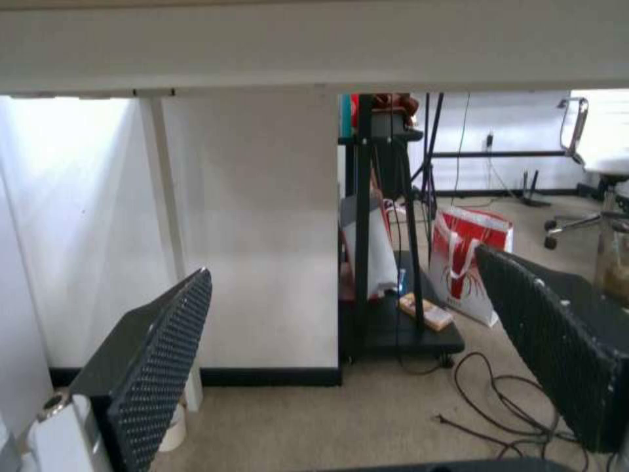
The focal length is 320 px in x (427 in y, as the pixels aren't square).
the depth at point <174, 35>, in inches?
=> About 9.8 in.
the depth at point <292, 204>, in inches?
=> About 34.2 in.
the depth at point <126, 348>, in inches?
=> About 3.0 in.
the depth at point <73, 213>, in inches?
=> About 34.5 in.
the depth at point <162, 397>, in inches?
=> About 3.2 in.
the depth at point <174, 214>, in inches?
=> About 33.9 in.
